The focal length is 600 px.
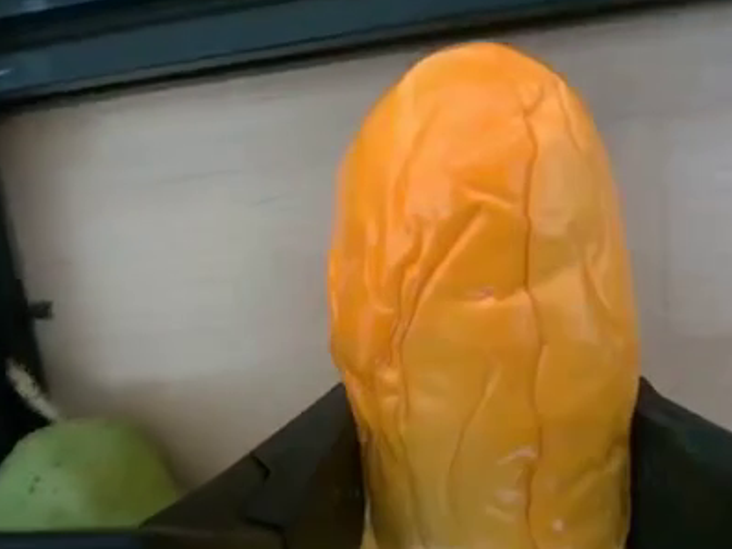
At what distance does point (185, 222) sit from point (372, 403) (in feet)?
0.259

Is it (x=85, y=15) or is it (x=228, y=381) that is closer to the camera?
(x=85, y=15)

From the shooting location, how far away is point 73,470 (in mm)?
127

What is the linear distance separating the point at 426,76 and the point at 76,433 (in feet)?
0.352

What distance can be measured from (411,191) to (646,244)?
68 mm

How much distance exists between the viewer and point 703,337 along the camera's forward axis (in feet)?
0.395

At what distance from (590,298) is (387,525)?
4.4 centimetres

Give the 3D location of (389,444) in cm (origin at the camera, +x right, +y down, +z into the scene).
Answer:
(0.3, 2.4, 8.3)

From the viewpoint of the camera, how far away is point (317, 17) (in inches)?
4.57

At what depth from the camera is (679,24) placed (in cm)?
11.3

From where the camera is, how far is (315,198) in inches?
5.33

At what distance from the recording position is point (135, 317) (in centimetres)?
15.0

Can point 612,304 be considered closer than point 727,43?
Yes

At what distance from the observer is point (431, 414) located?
79 mm

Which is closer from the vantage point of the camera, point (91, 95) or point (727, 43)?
point (727, 43)

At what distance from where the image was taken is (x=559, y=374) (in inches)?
2.99

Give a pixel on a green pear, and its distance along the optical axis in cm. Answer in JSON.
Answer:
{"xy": [78, 477], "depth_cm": 12.7}

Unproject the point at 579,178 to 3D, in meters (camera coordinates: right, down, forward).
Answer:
(0.028, -0.013, 0.076)
